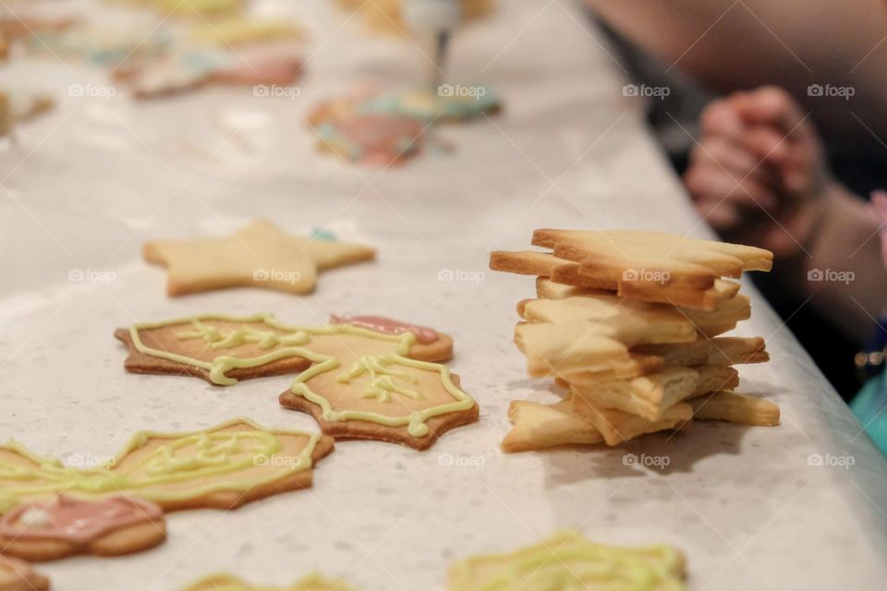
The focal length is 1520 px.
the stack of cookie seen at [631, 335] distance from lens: 15.0 inches
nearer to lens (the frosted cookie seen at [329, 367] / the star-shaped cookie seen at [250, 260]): the frosted cookie
